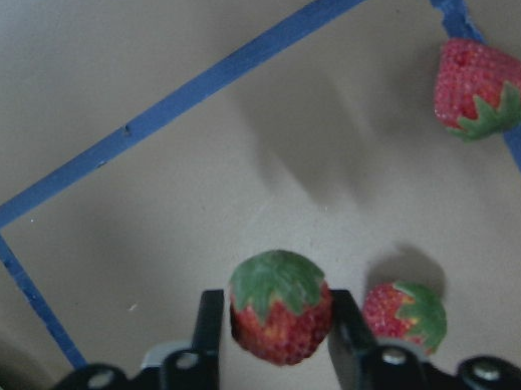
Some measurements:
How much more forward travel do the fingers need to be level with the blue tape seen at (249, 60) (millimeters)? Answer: Still 38 millimeters.
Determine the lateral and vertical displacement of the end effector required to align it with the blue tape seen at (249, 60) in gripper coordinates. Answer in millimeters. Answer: Move 9 millimeters left and 91 millimeters up.
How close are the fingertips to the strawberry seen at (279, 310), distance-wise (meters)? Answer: Around 0.027 meters to the strawberry seen at (279, 310).
